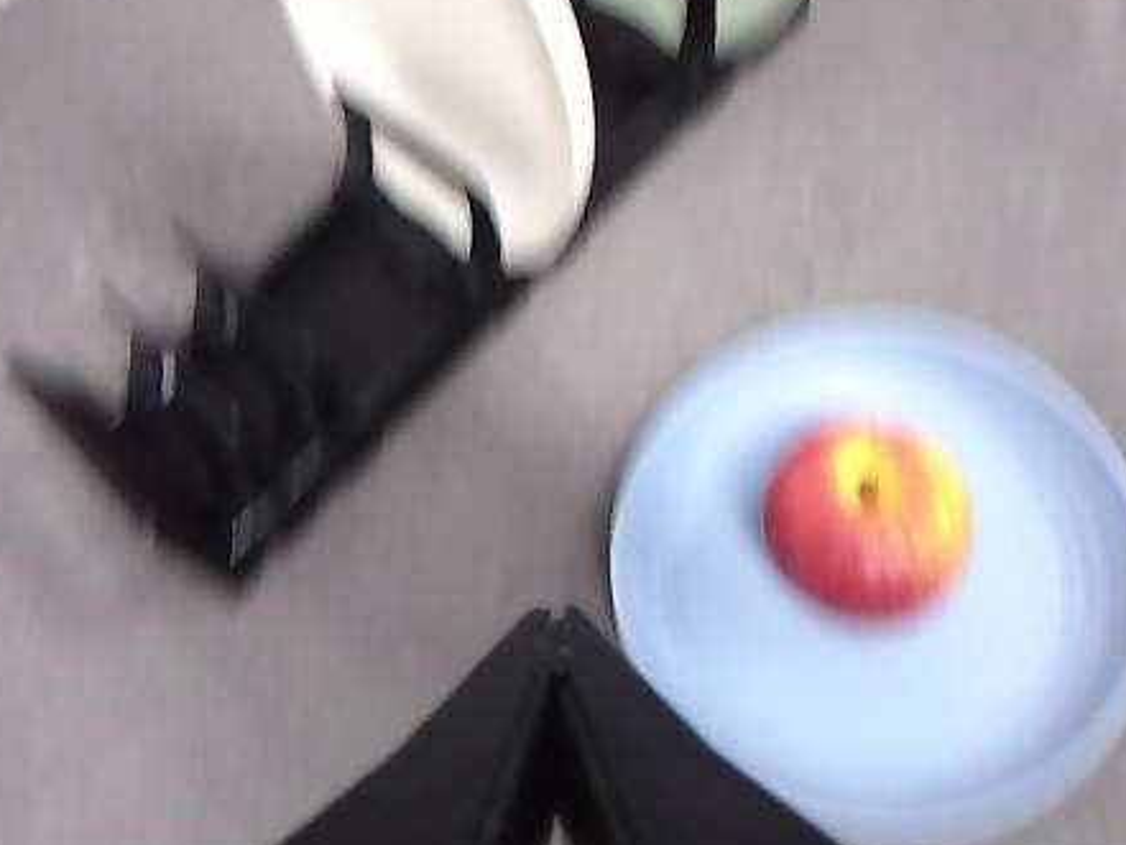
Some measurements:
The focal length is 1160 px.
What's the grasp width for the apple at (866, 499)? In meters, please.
0.079
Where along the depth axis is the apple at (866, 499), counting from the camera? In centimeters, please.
45.8
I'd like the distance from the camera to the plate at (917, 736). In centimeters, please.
44.1
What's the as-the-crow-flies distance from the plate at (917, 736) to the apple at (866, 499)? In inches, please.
3.6
